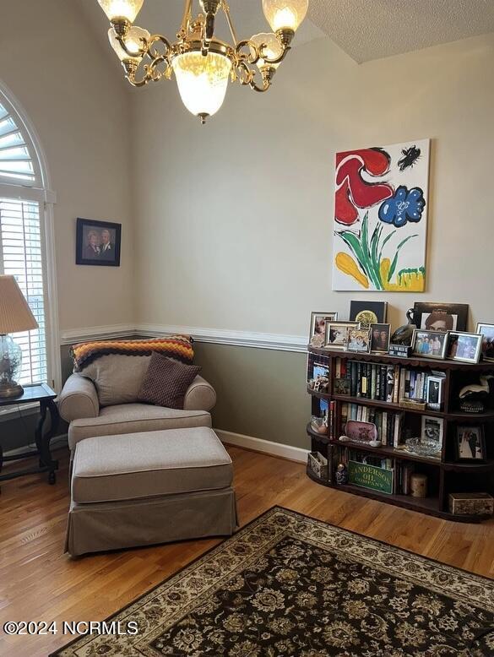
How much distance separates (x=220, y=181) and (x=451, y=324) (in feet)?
6.73

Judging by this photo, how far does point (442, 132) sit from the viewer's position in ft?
9.48

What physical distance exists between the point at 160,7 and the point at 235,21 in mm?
573

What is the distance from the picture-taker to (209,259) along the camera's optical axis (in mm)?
3928

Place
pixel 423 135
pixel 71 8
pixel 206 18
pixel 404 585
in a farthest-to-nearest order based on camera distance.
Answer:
pixel 71 8, pixel 423 135, pixel 404 585, pixel 206 18

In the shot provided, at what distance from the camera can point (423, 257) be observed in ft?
9.82

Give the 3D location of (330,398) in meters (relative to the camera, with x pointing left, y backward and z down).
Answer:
(-0.55, -3.13, 0.46)

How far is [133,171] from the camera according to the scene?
4.27 meters

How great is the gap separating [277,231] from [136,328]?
1.72m

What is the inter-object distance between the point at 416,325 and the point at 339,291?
583 millimetres

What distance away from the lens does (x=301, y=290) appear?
137 inches

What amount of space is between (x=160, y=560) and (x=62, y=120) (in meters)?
3.19

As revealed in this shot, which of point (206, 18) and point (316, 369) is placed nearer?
point (206, 18)

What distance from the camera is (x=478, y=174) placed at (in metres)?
2.80

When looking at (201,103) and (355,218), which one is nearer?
(201,103)

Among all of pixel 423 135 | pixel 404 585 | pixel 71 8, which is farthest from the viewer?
pixel 71 8

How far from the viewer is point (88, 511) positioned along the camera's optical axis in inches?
93.5

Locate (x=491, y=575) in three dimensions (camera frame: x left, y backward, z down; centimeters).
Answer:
(-116, -226, 117)

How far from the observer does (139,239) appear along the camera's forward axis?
433cm

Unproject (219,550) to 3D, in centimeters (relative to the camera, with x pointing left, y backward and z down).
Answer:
(14, -246, 114)

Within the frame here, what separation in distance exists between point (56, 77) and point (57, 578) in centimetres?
338

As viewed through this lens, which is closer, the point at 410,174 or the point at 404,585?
the point at 404,585

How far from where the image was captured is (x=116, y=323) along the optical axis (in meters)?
4.28
